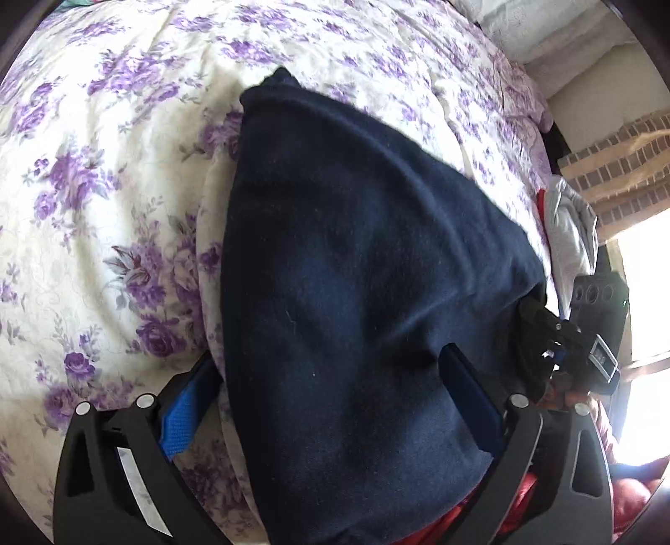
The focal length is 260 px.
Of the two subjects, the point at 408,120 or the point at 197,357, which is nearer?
the point at 197,357

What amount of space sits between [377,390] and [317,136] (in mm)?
105

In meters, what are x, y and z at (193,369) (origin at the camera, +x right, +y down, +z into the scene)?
(-0.052, 0.035, 0.082)

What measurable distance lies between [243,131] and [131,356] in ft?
0.349

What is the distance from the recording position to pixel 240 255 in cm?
8.8

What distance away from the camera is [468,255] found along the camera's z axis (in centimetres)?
11.6

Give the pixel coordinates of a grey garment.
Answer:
(569, 222)

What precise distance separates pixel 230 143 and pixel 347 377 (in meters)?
0.121

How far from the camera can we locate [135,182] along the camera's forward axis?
0.084m

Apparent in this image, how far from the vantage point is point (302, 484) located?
0.068 meters

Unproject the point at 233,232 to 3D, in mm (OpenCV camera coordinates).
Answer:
(-37, -16, 92)

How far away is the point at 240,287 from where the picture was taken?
85mm

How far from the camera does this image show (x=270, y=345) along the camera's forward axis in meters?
0.080

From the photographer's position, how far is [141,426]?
50mm

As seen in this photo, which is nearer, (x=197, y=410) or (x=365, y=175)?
(x=197, y=410)

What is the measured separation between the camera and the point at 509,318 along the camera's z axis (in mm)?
152

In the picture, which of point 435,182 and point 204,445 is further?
point 435,182

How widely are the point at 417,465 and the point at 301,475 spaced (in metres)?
0.054
